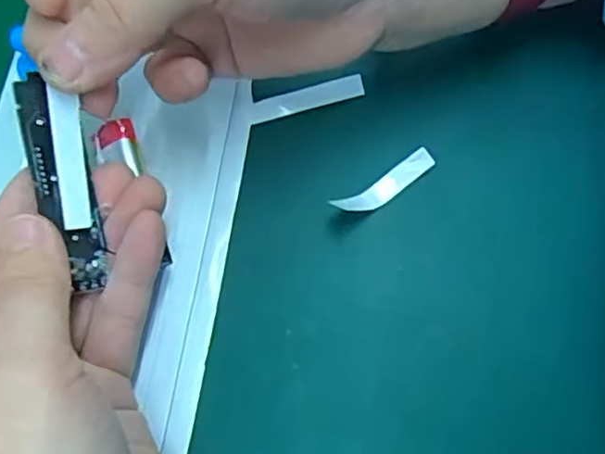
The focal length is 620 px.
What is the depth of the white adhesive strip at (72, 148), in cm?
18.3
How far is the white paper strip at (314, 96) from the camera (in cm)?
24.2
